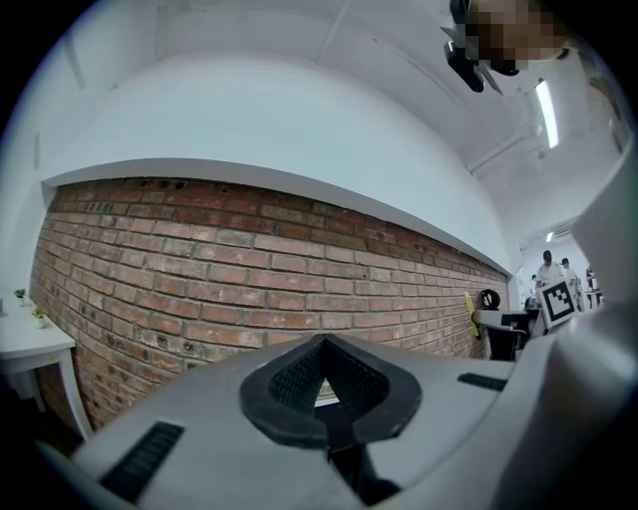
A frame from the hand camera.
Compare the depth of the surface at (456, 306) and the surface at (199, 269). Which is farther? The surface at (456, 306) lies farther out.
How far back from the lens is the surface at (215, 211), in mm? 430 mm or so.
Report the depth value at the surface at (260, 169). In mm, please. About 374 mm from the camera.
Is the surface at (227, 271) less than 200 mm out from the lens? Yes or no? no
